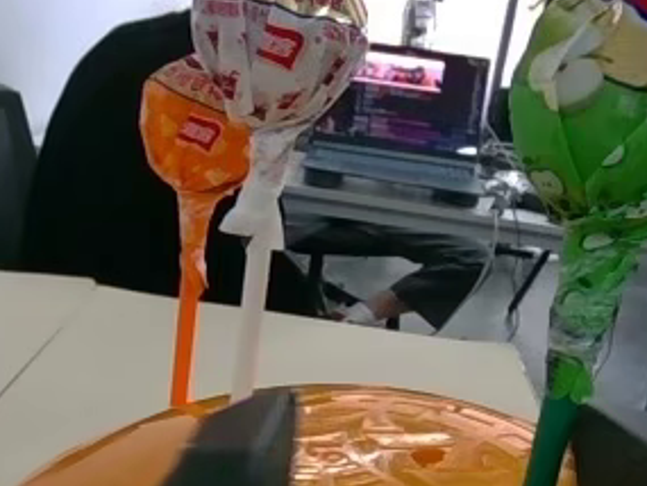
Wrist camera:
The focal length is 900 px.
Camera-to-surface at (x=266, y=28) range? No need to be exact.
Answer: around 17 centimetres
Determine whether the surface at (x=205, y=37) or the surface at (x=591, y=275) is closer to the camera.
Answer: the surface at (x=591, y=275)
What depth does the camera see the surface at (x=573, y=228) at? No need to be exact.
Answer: around 11 centimetres
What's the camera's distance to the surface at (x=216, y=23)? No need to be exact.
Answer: around 18 centimetres
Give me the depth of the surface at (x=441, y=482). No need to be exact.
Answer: around 14 centimetres
